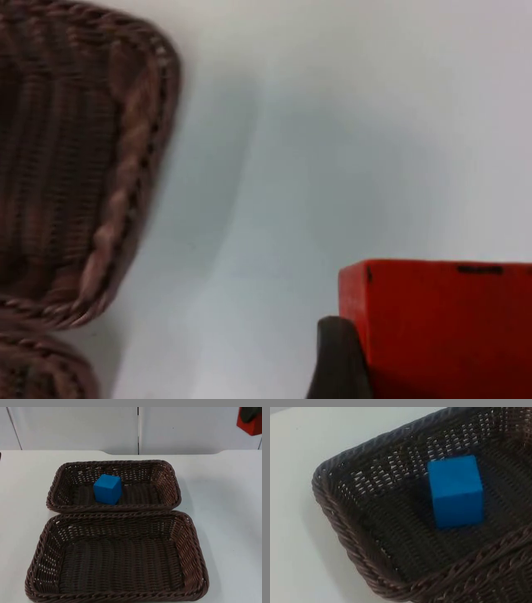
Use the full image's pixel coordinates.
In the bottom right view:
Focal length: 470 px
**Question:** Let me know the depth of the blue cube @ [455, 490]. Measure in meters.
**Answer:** Maybe 0.462 meters.

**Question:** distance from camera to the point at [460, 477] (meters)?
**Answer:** 0.472 meters or so.

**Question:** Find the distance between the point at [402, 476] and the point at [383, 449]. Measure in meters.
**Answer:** Looks like 0.041 meters.

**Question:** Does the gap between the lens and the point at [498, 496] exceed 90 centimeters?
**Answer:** No

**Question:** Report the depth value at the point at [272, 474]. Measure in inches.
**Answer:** It's about 23.6 inches away.

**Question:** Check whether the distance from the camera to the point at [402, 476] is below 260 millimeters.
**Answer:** No

